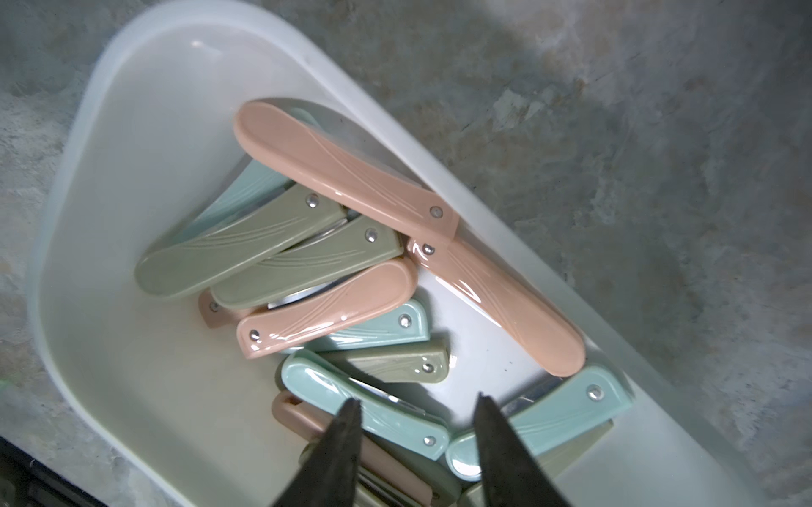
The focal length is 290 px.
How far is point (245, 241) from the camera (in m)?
0.13
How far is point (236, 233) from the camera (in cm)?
13.4
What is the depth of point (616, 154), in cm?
12.6
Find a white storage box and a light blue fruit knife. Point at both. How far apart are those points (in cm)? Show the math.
White storage box: pixel (159, 381), depth ≈ 14.3 cm
Light blue fruit knife: pixel (319, 384), depth ≈ 14.8 cm
Gap across the image ≈ 7.9 cm
Depth gap = 14.8 − 14.3 = 0.5 cm
Straight-line distance = √(gap across the image² + depth gap²) = √(7.9² + 0.5²) = 7.9 cm
